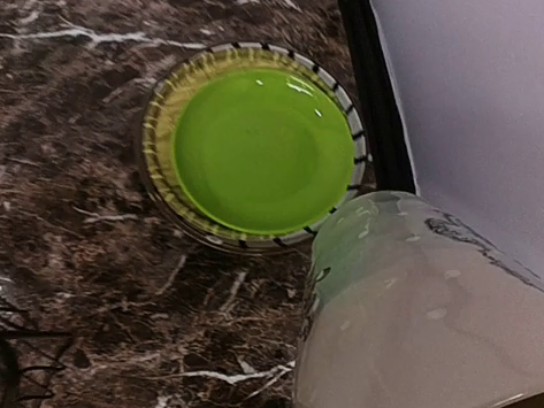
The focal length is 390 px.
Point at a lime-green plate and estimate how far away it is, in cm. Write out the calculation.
Position in the image: (262, 145)
Endpoints: (173, 152), (353, 152)
Apparent size = 353 - 173 = 180 px
True size ≈ 14.8 cm
Depth = focal length · true size / apparent size = 390 · 14.8 / 180 = 32.1 cm
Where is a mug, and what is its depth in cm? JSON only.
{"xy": [452, 372], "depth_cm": 5.6}
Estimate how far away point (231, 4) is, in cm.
39.6
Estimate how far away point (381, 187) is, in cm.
40.1
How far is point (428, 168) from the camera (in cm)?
42.9
